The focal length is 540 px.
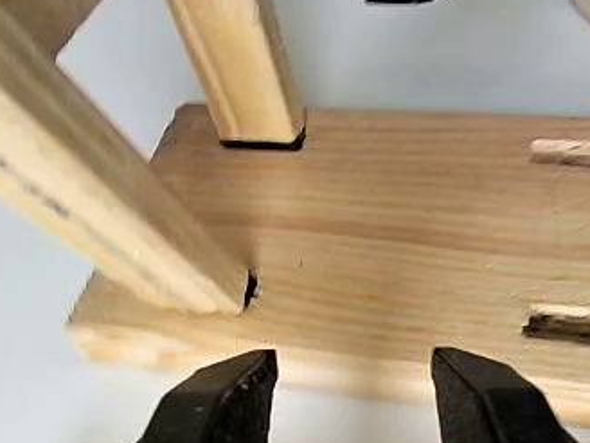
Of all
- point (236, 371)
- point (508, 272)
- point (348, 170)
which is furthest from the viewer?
point (348, 170)

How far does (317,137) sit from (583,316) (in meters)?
0.130

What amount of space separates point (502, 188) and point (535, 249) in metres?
0.032

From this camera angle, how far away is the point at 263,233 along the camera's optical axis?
212 millimetres

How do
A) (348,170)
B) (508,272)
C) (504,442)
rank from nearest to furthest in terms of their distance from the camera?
(504,442) < (508,272) < (348,170)

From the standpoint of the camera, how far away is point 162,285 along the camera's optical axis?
6.80 inches

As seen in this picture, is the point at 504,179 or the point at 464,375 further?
the point at 504,179

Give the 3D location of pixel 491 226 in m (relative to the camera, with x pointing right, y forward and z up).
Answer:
(0.073, 0.199, -0.002)

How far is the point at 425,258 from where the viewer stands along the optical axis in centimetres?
19.4

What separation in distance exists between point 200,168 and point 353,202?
0.222 ft

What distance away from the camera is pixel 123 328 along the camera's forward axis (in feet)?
0.622

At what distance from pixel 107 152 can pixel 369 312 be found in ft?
0.309

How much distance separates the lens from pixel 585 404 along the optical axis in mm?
155

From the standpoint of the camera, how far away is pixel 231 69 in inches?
9.08

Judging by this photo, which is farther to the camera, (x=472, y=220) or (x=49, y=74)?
(x=472, y=220)

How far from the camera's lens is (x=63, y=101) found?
0.123m

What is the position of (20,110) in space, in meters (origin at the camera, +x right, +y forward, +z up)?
(-0.051, 0.113, 0.020)

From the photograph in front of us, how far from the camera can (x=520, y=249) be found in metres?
0.190

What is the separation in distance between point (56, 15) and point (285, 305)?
101 millimetres

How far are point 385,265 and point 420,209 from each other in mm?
30

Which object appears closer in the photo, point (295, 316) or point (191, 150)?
point (295, 316)

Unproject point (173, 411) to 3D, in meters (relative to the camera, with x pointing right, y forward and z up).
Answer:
(-0.016, 0.070, -0.025)

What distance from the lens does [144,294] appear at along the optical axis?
18.3cm
